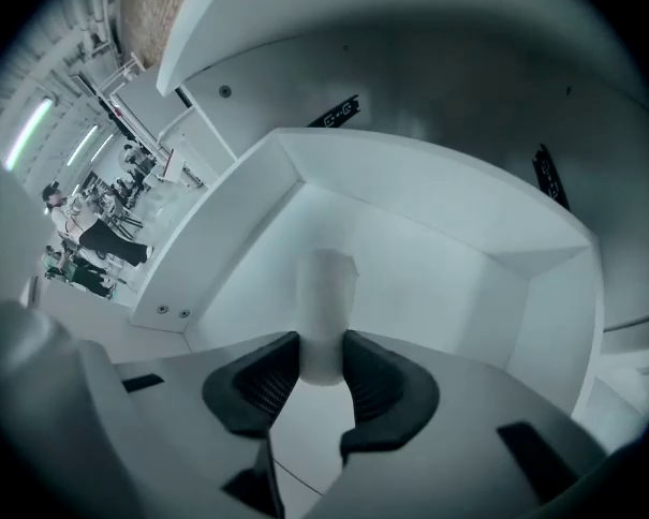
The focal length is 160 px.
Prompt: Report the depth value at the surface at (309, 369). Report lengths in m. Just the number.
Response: 0.099

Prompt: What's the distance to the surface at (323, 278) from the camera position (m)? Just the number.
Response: 0.101

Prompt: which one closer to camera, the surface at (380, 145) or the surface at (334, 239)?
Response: surface at (380, 145)

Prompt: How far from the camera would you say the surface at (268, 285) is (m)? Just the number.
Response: 0.173

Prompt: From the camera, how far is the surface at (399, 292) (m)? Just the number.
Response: 0.137

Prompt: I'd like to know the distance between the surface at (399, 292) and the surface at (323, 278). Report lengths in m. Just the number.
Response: 0.079

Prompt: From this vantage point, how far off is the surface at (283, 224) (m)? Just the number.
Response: 0.198

